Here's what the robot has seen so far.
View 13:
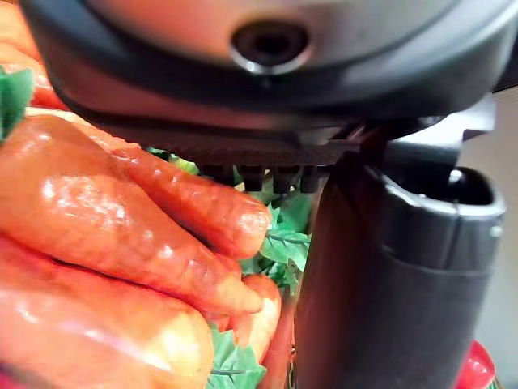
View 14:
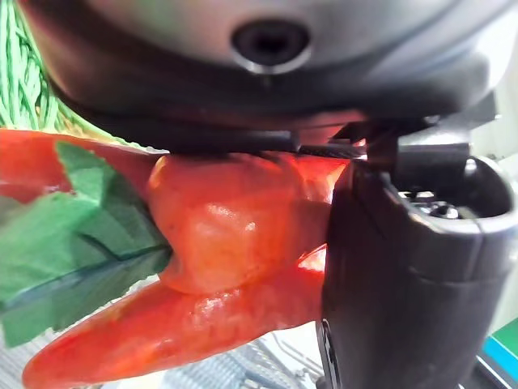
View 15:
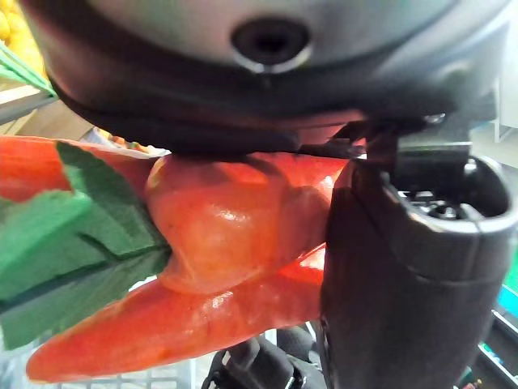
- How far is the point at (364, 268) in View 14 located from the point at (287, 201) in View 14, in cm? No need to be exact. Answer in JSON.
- {"result_cm": 3}
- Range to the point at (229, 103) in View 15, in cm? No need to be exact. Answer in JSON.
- {"result_cm": 5}
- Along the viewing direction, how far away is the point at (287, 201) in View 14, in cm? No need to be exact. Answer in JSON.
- {"result_cm": 7}
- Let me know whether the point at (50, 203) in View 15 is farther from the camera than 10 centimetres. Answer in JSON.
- {"result": false}
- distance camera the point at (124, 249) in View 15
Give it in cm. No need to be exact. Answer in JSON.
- {"result_cm": 6}
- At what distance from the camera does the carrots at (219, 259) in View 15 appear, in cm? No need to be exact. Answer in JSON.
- {"result_cm": 7}
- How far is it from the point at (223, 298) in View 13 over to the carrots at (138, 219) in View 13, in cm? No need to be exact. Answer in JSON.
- {"result_cm": 4}
